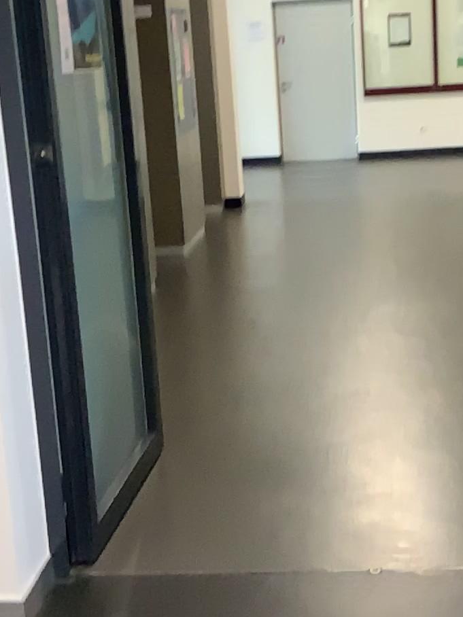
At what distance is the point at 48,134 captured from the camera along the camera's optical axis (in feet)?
9.59

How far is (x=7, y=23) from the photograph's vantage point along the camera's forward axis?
110 inches

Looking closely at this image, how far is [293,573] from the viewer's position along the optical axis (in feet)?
10.1

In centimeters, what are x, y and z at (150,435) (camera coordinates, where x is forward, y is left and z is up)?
(409, 30, -47)

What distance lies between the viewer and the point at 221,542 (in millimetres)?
3301

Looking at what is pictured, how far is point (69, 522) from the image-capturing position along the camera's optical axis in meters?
3.17

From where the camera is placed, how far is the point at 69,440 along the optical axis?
311 cm

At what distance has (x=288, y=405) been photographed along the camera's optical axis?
447 centimetres

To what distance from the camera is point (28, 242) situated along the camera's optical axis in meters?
2.91

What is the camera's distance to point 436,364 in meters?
4.82
